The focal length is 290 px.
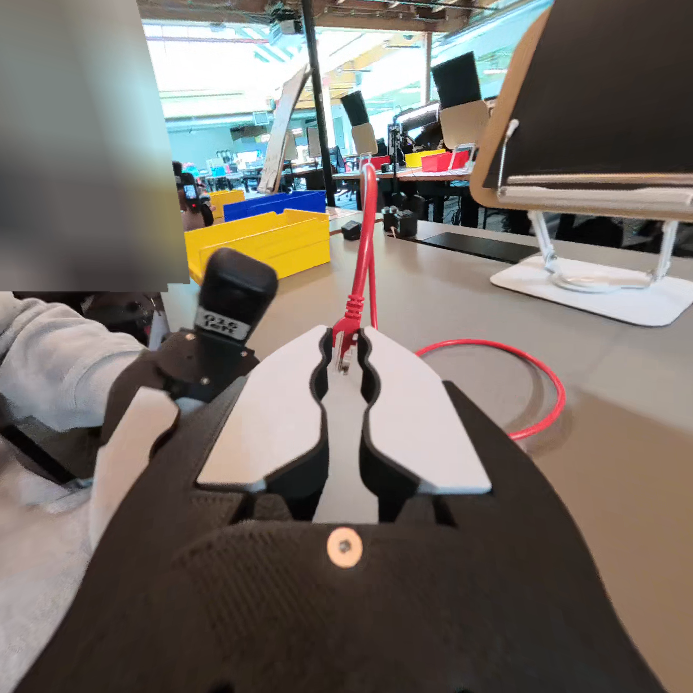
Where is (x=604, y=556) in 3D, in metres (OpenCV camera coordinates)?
(0.152, 0.123, 0.171)

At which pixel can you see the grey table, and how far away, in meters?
(469, 300), 0.451 meters

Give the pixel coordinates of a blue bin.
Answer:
(277, 202)

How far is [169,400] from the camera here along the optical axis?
18.8 centimetres

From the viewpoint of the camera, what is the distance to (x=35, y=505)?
9.98 inches

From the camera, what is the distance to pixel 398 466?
68mm

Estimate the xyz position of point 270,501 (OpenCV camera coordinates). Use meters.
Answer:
(-0.016, 0.032, 0.060)

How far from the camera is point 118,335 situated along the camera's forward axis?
0.31 m

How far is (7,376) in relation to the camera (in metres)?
0.28

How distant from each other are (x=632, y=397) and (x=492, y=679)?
327 mm

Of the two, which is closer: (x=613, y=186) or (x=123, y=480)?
(x=123, y=480)

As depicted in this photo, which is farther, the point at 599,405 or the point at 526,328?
the point at 526,328

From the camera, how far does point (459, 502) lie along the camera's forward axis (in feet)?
0.20

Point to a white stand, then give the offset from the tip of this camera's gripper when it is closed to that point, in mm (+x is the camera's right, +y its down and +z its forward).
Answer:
[585,277], offset (358, -96, 290)

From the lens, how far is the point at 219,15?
4.48m

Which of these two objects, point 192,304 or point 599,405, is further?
point 192,304

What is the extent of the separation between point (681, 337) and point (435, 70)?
2096 millimetres

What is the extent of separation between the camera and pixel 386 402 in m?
0.09

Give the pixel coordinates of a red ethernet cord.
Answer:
[363, 247]

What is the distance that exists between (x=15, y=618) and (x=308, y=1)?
6.711 ft

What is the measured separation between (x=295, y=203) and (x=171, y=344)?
2.719ft
